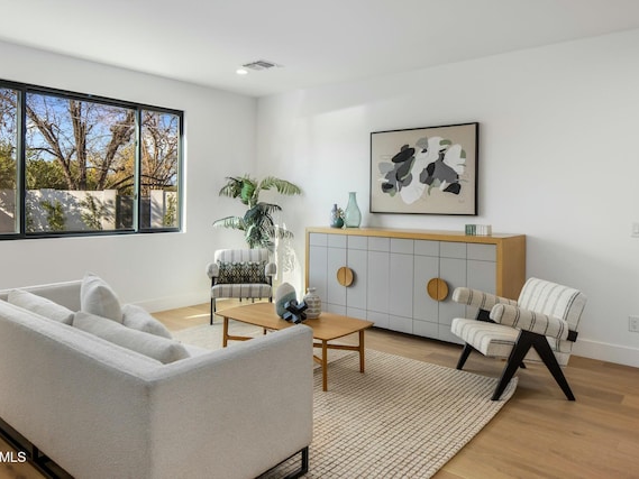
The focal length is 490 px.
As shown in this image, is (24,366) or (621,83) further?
(621,83)

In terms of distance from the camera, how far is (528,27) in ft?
12.2

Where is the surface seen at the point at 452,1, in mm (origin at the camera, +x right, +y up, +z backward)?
(863, 1554, -3228)

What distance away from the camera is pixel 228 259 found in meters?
5.08

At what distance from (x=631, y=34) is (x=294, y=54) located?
2.67 metres

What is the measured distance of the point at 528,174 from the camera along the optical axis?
432 cm

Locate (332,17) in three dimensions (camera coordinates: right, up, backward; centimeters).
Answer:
(9, 159, -352)

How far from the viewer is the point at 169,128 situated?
18.0 feet

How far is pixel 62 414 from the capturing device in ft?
6.27

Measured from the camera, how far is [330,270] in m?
5.03

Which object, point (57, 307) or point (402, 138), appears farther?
point (402, 138)

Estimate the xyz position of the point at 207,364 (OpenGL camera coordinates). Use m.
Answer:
(-0.40, -0.44, -1.72)

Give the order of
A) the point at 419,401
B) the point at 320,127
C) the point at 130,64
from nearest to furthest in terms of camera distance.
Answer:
1. the point at 419,401
2. the point at 130,64
3. the point at 320,127

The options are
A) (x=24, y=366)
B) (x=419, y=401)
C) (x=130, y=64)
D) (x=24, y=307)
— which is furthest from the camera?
(x=130, y=64)

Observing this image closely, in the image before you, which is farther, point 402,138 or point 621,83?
point 402,138

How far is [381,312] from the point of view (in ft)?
15.4

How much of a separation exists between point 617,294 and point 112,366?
12.4 feet

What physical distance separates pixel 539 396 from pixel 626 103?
7.70 ft

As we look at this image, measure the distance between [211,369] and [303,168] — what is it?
438cm

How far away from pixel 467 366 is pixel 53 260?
3765 millimetres

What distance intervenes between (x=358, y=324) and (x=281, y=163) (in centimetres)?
317

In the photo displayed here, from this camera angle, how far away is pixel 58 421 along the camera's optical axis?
194 cm

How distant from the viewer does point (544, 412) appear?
117 inches
